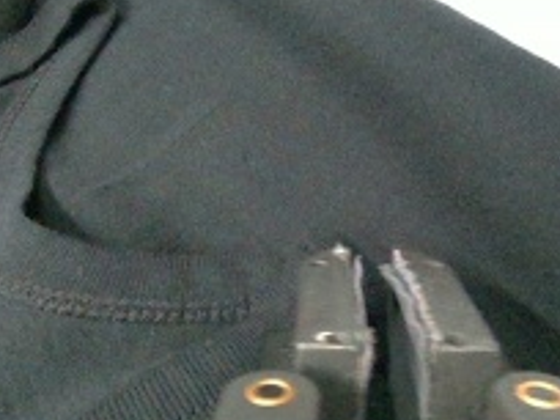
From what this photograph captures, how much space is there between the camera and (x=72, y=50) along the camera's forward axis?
17.4 cm

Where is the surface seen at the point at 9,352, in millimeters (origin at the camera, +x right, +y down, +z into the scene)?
(-44, 23, 97)

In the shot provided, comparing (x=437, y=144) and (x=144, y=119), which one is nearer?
(x=437, y=144)

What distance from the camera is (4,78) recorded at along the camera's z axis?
17.3cm

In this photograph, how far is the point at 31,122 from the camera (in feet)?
0.522

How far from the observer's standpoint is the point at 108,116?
0.516 ft

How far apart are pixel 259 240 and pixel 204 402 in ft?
0.118

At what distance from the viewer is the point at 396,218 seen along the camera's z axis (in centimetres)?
10.4

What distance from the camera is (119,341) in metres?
0.096

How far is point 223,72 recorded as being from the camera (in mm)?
153

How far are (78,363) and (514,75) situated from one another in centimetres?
8.9

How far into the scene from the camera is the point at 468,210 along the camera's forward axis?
0.097m

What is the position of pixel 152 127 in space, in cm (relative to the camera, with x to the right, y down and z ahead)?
(-3.1, -2.0, 14.9)

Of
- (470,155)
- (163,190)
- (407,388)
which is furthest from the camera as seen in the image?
(163,190)

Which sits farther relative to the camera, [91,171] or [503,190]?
[91,171]

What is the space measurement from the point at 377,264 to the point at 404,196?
0.047 feet

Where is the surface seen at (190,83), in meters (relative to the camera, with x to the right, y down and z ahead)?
(-0.022, -0.032, 0.155)

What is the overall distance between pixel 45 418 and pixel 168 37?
0.112 m

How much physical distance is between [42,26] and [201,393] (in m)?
0.133

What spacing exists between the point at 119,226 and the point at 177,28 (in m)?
0.069

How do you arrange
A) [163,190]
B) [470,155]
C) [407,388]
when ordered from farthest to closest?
[163,190] > [470,155] > [407,388]

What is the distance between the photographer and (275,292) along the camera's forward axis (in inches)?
3.92

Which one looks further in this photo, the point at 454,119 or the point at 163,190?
the point at 163,190
